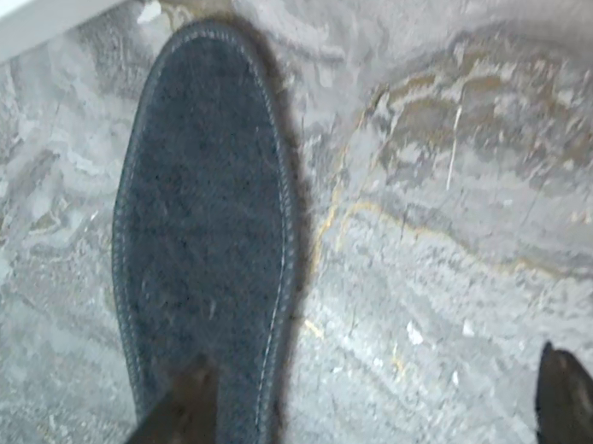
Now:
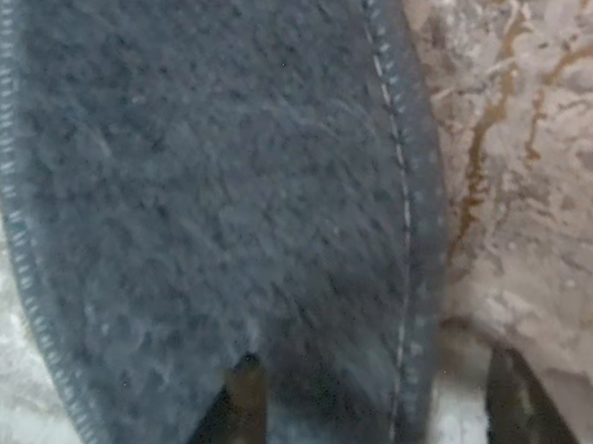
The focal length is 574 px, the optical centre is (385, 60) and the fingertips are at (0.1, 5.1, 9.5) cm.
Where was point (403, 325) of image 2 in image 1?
[275, 310]
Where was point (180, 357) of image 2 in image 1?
[179, 313]
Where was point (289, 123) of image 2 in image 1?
[242, 213]
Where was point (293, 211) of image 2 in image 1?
[238, 252]
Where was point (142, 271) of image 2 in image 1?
[169, 270]
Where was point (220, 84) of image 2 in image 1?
[218, 192]
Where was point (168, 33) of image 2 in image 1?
[201, 167]
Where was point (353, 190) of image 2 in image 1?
[263, 246]
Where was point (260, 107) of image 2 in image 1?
[232, 204]
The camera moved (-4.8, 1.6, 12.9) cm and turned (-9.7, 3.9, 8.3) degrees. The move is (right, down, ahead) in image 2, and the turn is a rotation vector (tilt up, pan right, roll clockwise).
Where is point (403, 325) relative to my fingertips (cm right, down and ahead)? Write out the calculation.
Same point in image 1: (275, 310)
Lens distortion: small
With the camera's turn undone = (275, 310) rotated by (9.7, -3.9, -8.3) degrees = (271, 219)
Shift in x = 271 − 403 = -132 px
Pixels from centre = 271 − 385 = -114 px
Depth = (focal length × move right − pixels from centre × move ahead) / shift = (574 × (-4.8) − (-114) × 12.9) / (-132) = (-2755.2 − (-1470.6)) / (-132) = -1284.6 / (-132) = 9.7 cm
Right of the camera ≈ 0.3 cm
Down from the camera ≈ 4.2 cm
Offset = (right, down, depth) − fingertips = (0.3, 4.2, 9.7) − (0.1, 5.1, 9.5) = (0.2, -0.9, 0.2) cm
Between the fingers? maybe
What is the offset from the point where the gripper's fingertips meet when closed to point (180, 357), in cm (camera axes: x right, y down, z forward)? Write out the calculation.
Same point in image 1: (179, 313)
Lens distortion: small, but non-square pixels can throw off triangulation
Estimated depth ≈ 10.4 cm
Right of the camera ≈ -3.7 cm
Down from the camera ≈ 5.0 cm
Offset = (right, down, depth) − fingertips = (-3.7, 5.0, 10.4) − (0.1, 5.1, 9.5) = (-3.8, -0.1, 0.9) cm
Between the fingers? maybe
